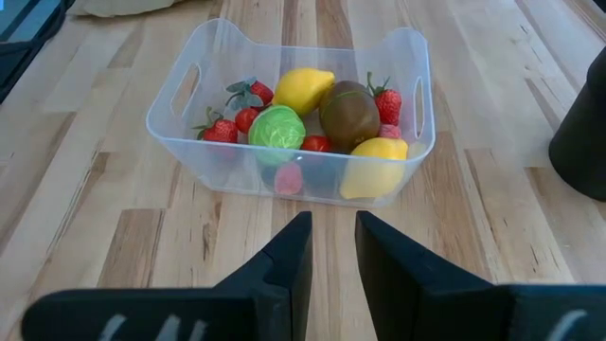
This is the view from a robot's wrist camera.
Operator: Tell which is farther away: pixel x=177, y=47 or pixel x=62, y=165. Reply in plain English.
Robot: Pixel x=177, y=47 is the more distant one.
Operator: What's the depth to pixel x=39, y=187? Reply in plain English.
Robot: Roughly 283 millimeters.
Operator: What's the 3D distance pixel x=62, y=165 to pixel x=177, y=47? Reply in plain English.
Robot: Approximately 190 millimeters.
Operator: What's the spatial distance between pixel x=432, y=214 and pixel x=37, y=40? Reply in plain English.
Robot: Roughly 520 millimeters.
